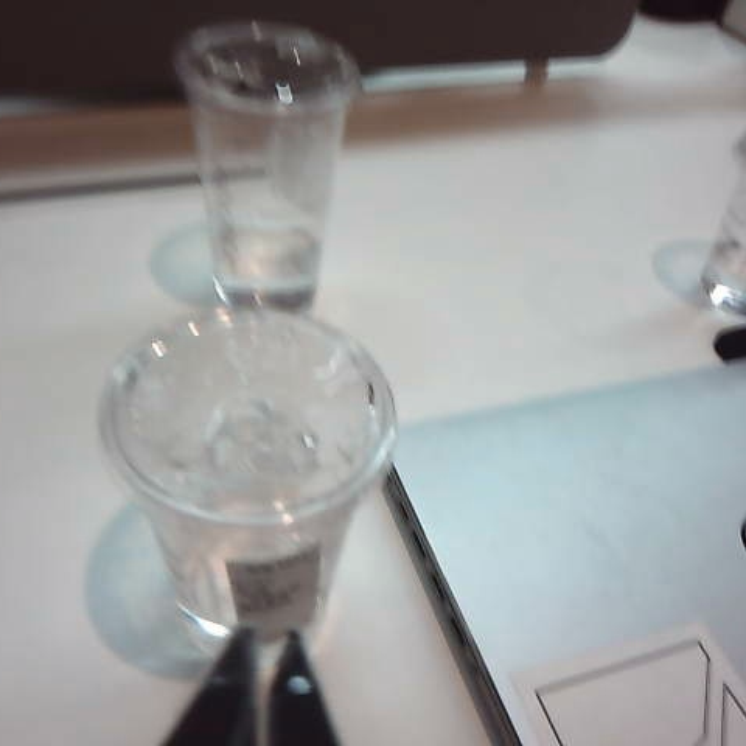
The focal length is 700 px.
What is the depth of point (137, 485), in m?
0.201
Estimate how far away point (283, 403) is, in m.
0.225
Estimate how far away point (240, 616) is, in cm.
25.2
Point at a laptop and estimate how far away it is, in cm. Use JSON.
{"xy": [616, 544], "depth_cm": 32.5}
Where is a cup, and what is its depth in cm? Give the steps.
Position in the image: (250, 428)
Opposite edges: (149, 520), (393, 406)
Size in the image = sqrt((393 - 149)**2 + (520 - 406)**2) = 269 px
Actual size ~ 8.4 cm
Depth = focal length * actual size / size in the image = 700 * 8.4 / 269 = 21.9 cm
